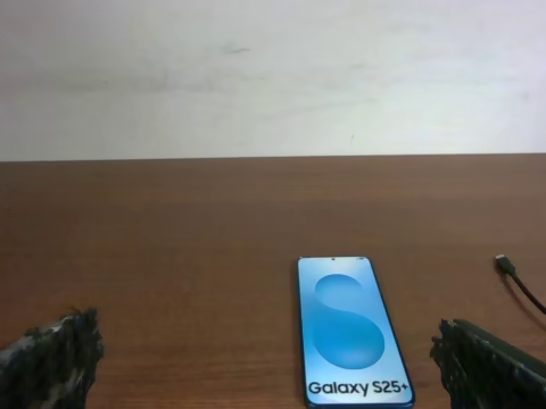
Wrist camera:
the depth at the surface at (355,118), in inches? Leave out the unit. 23.6
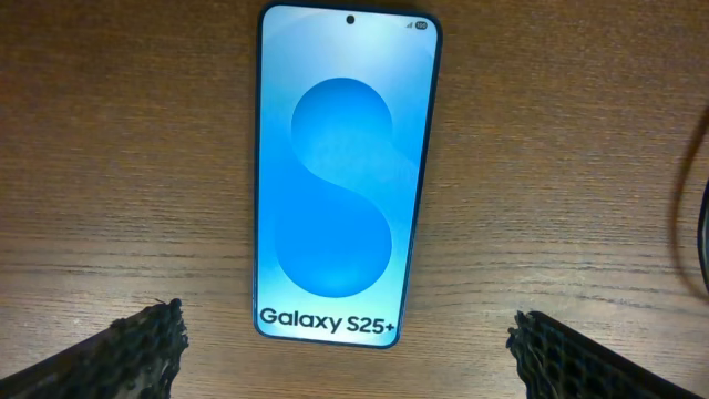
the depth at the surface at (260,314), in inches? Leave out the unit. 7.2
